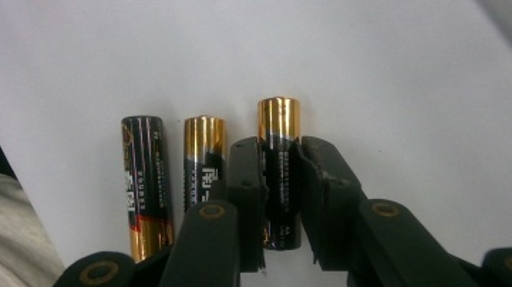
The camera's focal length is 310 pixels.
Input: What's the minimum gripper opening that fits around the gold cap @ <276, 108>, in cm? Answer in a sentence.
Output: Side to side, the width of the gold cap @ <276, 108> is about 1.2 cm.
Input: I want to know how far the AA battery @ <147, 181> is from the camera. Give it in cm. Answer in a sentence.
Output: Relative to the camera, the AA battery @ <147, 181> sits at a depth of 10.5 cm.
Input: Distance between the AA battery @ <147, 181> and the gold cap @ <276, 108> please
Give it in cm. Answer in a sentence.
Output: The Euclidean distance from the AA battery @ <147, 181> to the gold cap @ <276, 108> measures 5.0 cm.
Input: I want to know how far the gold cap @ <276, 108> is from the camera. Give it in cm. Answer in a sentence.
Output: The gold cap @ <276, 108> lies at roughly 9.2 cm from the camera.
